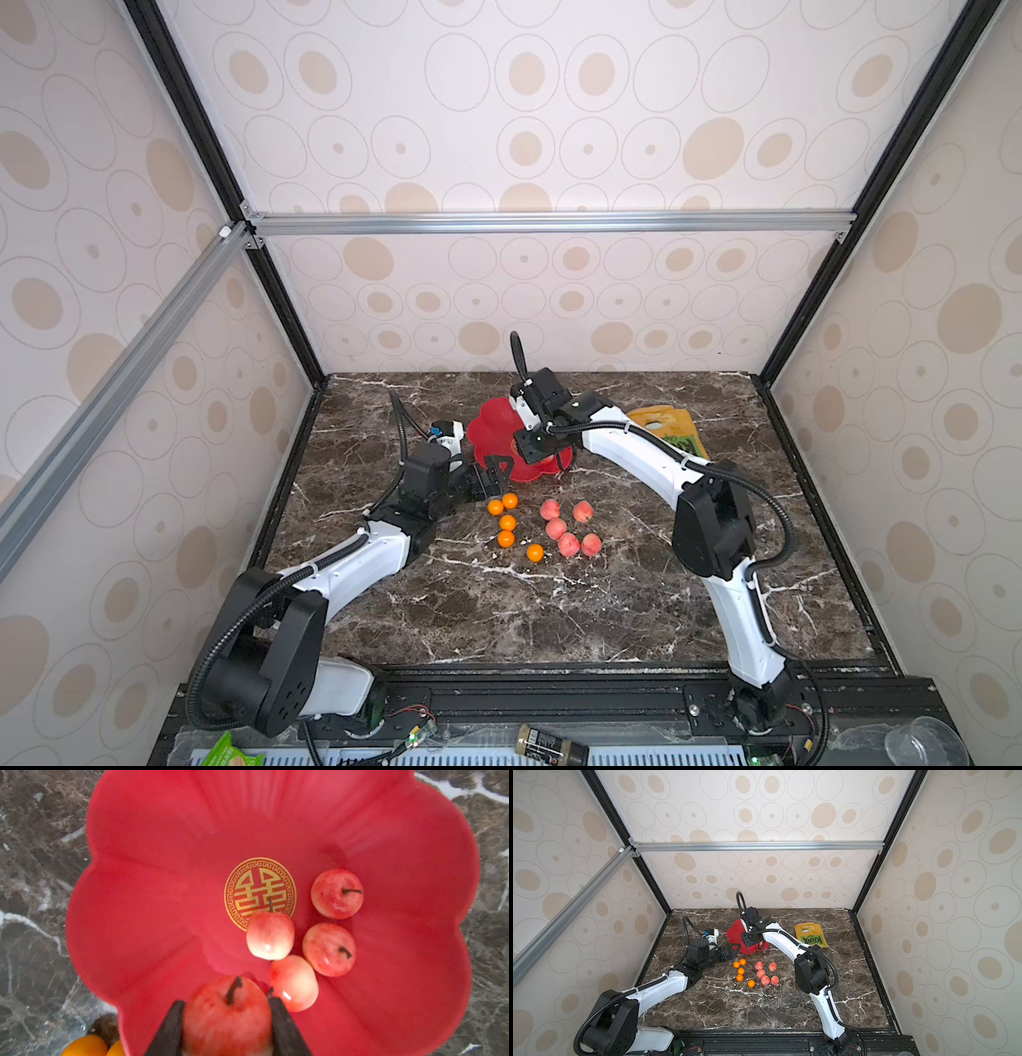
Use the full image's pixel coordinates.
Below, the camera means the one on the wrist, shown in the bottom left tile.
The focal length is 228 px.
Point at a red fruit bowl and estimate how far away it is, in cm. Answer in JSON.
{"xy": [149, 821], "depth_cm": 16.8}
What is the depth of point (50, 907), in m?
0.20
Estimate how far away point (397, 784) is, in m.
0.15
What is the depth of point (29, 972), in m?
0.19
